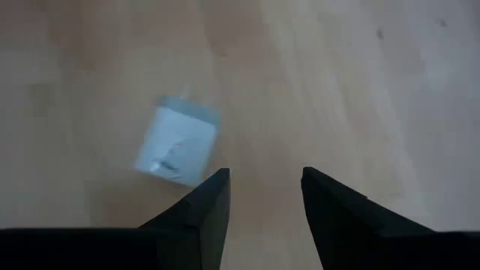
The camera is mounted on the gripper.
The distance from the camera to the cube adapter seen at x=178, y=142 is 14 cm.
In reality, the cube adapter seen at x=178, y=142 is 4 cm wide.
